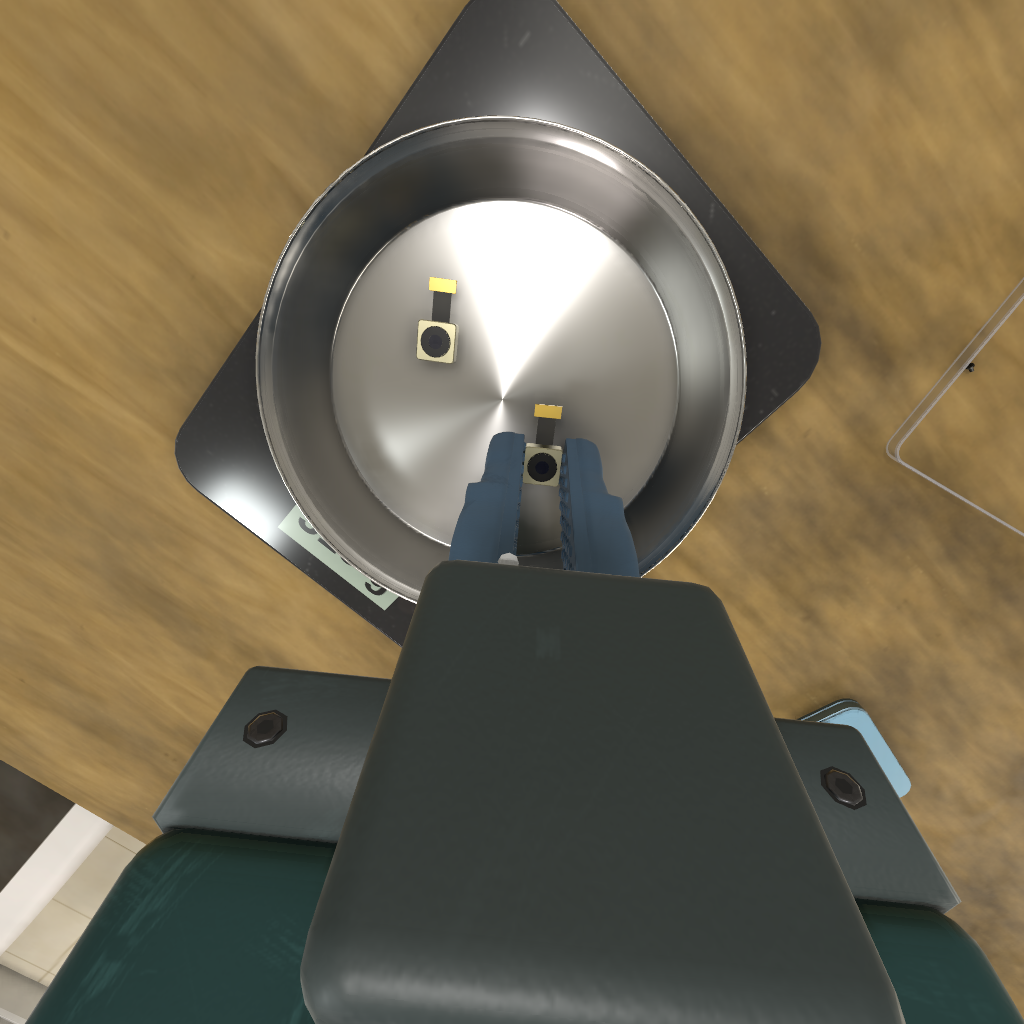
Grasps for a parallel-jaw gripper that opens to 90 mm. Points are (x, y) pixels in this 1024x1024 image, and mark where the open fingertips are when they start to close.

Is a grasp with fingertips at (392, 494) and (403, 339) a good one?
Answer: No

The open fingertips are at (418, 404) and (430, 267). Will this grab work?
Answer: Yes

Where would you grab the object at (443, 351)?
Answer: [[388, 329], [489, 353]]

